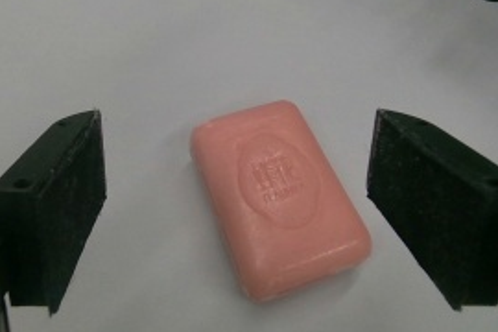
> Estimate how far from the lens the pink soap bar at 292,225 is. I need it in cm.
15.3 centimeters from the camera.
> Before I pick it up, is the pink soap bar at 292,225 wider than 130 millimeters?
no
